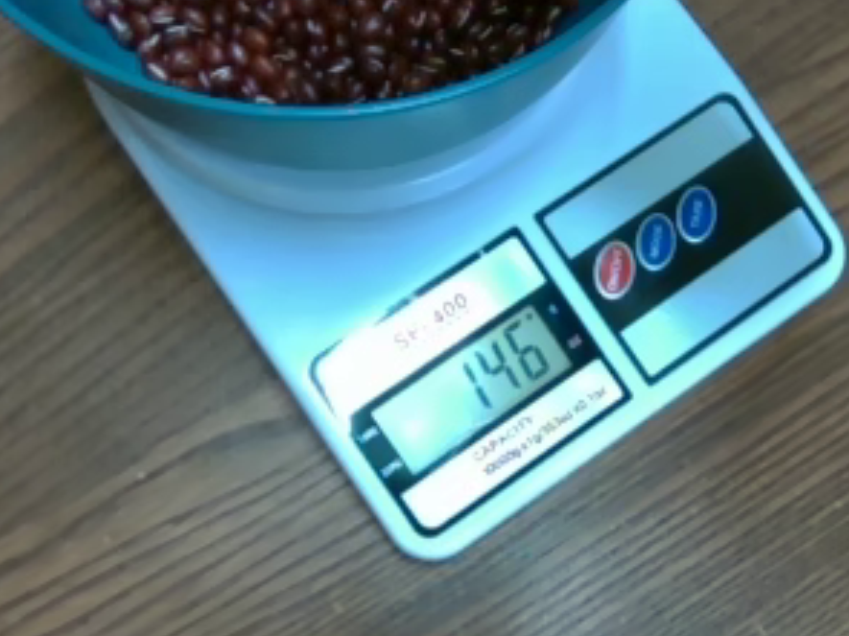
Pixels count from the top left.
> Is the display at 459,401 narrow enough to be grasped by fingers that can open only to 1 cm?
No
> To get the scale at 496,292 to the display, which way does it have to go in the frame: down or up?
down
